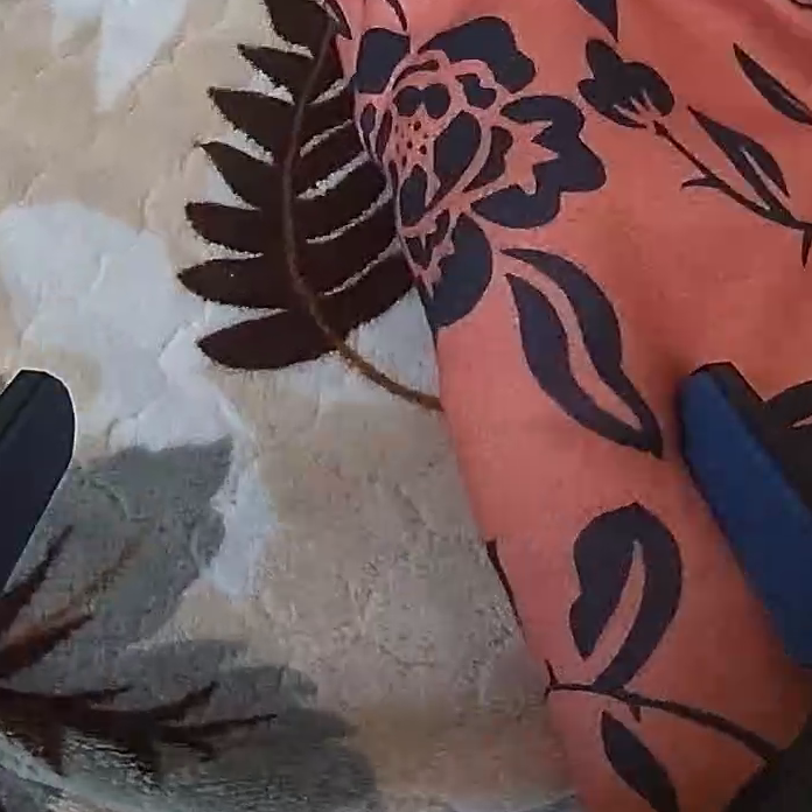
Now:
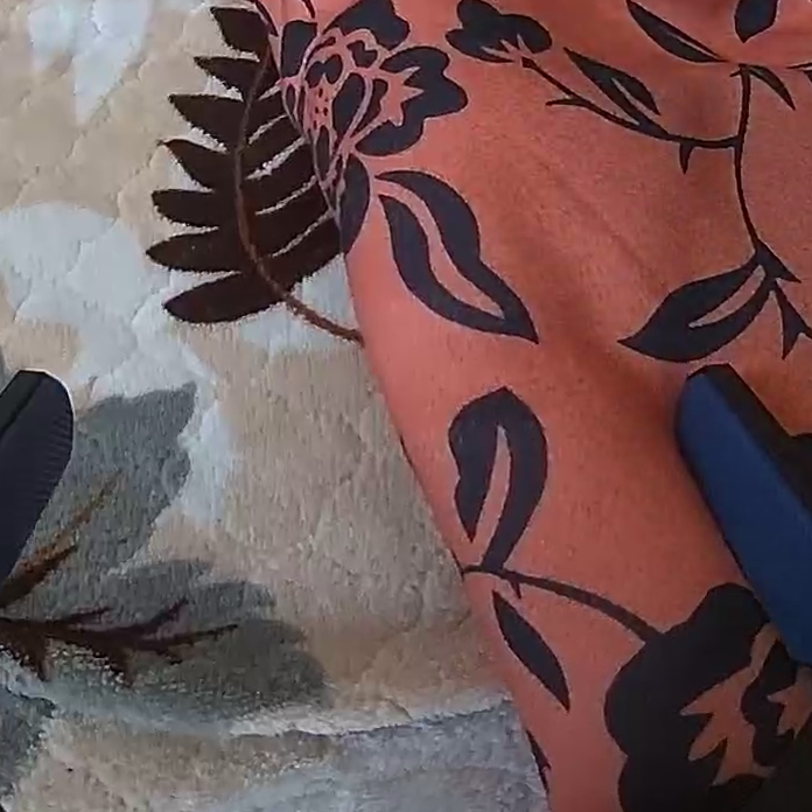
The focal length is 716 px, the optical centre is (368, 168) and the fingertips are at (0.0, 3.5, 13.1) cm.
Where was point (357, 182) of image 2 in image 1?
[472, 249]
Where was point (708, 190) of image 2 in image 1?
out of view
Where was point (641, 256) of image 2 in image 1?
[761, 348]
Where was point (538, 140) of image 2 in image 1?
[679, 218]
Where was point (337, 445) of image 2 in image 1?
[394, 518]
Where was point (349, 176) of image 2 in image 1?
[459, 238]
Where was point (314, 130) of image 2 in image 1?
[402, 166]
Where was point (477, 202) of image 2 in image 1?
[618, 298]
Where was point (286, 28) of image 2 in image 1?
[366, 35]
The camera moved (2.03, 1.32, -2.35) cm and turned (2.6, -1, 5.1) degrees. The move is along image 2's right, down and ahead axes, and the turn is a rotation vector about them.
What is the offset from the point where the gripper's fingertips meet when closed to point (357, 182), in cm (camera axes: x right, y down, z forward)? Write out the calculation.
In image 1: (472, 249)
Lens distortion: small
Without the rotation = (472, 249) rotated by (-2.6, 1, -5.1) degrees = (494, 272)
Shift in x = 494 − 357 = 137 px
Pixels from centre = 494 − 368 = 126 px
Depth = (focal length × move right − pixels from centre × move ahead) / shift = (716 × 2.03 − 126 × (-2.35)) / 137 = (1453.48 − (-296.1)) / 137 = 1749.58 / 137 = 12.8 cm
Right of the camera = (x − centre x) × depth / focal length = (357 − 368) × 12.8 / 716 = -0.2 cm
Down from the camera = (y − centre y) × depth / focal length = (182 − 168) × 12.8 / 716 = 0.3 cm
From the fingertips = (right, down, depth) − fingertips = (-0.2, 0.3, 12.8) − (0.0, 3.5, 13.1) = (-0.2, -3.2, -0.3) cm
Is that point where the fingertips would close? no
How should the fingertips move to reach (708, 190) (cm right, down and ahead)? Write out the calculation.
In image 1: out of view, so can't triangulate
Depth by eye ≈ 13.0 cm
Right of the camera ≈ 6.7 cm
Down from the camera ≈ 0.4 cm
From the fingertips = (right, down, depth) − fingertips = (6.7, 0.4, 13.0) − (0.0, 3.5, 13.1) = (6.7, -3.1, -0.1) cm
Is that point where the fingertips would close? no
